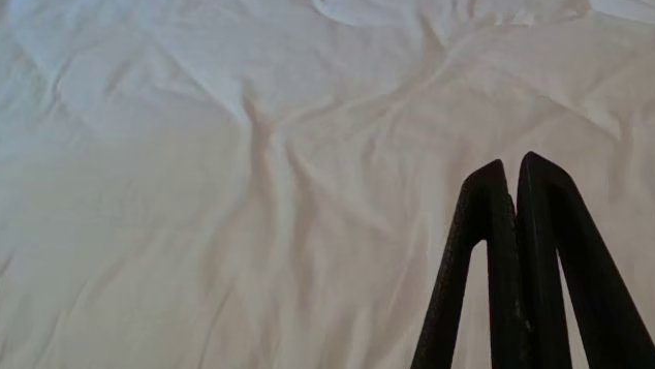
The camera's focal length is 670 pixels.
Camera-to-spot at (251, 265) range, in centimetres? Answer: 47.2 cm
I'd like the distance from the camera to the spot at (249, 97). Give it in centimetres. Answer: 63.2 cm
What's the z-distance of the spot at (181, 59) from the camera, in centimetres? Answer: 69.8 cm
Let me know the depth of the spot at (180, 207). Give it in centimetres. Answer: 53.1 cm
At what distance from the camera does the spot at (403, 62) appear, in centimetres? Answer: 64.9 cm
